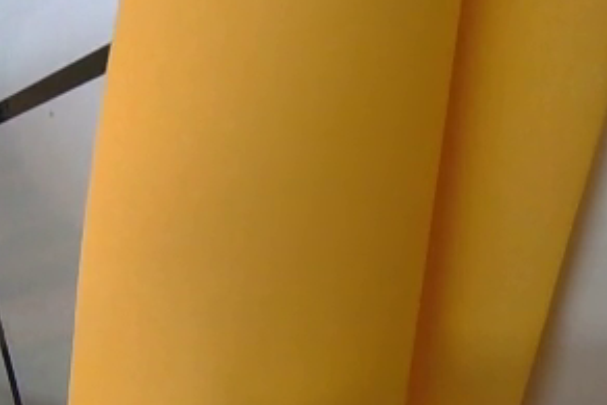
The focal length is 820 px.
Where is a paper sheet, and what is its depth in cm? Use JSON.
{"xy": [292, 13], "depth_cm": 7.3}
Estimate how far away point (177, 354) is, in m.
0.085
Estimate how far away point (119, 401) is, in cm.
9.1
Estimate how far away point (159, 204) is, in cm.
8.1
